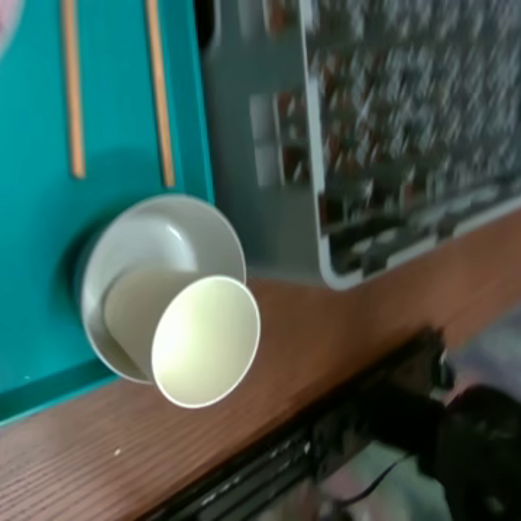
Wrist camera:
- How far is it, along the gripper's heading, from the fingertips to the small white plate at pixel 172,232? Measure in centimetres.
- 23.9 centimetres.
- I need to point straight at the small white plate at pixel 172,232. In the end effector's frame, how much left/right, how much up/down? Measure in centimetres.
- Left by 3.1 centimetres; down by 5.6 centimetres.
